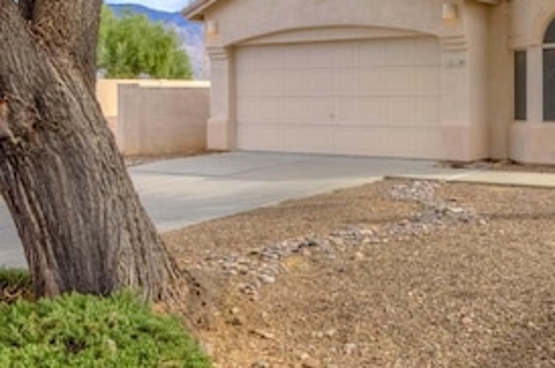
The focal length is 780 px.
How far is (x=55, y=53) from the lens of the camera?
4815mm

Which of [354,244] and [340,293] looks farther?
[354,244]

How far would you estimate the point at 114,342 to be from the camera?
151 inches

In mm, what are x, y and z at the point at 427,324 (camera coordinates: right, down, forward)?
(1098, 1018, 5657)

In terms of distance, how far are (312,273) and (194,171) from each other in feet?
28.4

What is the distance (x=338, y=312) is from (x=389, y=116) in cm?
1096

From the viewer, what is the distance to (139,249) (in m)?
5.01

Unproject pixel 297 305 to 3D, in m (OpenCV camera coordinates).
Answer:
(0.17, 0.95, 6.16)

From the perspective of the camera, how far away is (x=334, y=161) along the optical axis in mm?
16310

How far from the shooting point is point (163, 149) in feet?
65.8

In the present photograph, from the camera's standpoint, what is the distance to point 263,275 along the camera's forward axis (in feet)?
22.8

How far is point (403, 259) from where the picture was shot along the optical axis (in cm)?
743

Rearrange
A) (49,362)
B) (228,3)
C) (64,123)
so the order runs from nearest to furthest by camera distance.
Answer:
(49,362)
(64,123)
(228,3)

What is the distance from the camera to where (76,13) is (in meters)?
5.01

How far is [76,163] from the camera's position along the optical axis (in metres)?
4.75

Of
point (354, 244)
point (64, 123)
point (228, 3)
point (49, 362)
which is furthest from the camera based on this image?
point (228, 3)

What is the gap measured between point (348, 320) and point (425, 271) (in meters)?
1.41

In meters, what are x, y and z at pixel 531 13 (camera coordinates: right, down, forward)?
(4.97, -3.34, 14.86)

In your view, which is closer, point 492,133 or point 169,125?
point 492,133

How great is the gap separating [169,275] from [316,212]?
4.98 meters

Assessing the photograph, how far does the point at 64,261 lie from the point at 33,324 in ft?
2.97

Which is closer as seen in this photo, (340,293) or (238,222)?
(340,293)

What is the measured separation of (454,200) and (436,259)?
3.75 meters
